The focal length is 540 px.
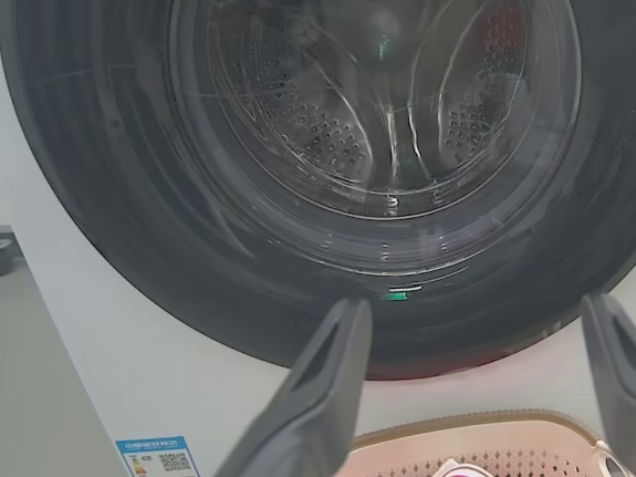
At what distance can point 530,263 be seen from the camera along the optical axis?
1.326ft

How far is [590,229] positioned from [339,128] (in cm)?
22.0

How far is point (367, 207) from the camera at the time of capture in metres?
0.473

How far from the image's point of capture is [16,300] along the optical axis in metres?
1.123

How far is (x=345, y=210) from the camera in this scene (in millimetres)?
475

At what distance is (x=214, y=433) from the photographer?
1.807 feet

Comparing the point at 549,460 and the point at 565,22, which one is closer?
the point at 565,22

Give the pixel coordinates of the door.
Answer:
(361, 84)

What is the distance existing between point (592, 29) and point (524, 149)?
11.5cm

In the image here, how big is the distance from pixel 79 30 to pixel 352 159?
0.665 ft

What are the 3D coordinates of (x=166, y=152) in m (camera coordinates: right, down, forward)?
(-0.104, -0.061, 0.430)

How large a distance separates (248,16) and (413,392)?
34.8 cm

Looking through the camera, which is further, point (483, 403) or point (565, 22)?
point (483, 403)

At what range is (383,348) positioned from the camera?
0.445 meters

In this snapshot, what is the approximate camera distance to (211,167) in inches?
17.60

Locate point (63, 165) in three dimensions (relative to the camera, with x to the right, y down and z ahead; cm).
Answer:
(-16.0, -4.7, 40.6)

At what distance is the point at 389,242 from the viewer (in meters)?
0.467
